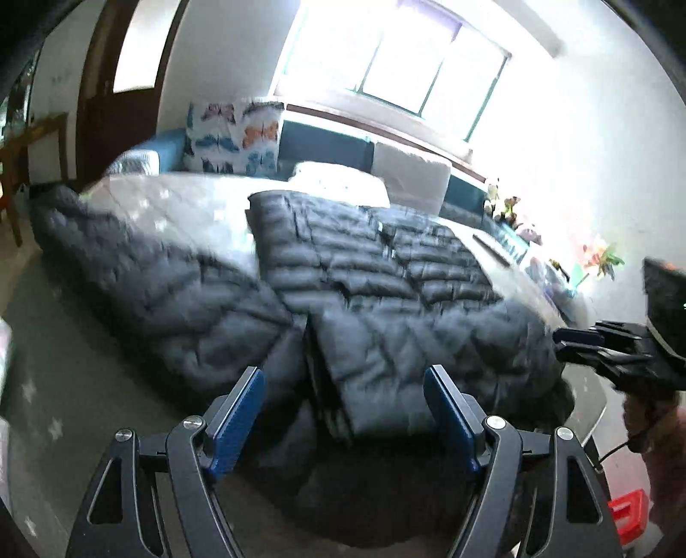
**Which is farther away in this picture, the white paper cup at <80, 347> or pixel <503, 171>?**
This photo doesn't show any white paper cup.

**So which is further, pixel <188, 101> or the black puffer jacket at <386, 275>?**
That would be pixel <188, 101>.

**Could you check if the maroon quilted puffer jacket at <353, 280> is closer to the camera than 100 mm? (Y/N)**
There isn't a maroon quilted puffer jacket in this view.

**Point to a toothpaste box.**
I can't answer that: there isn't a toothpaste box in the photo.

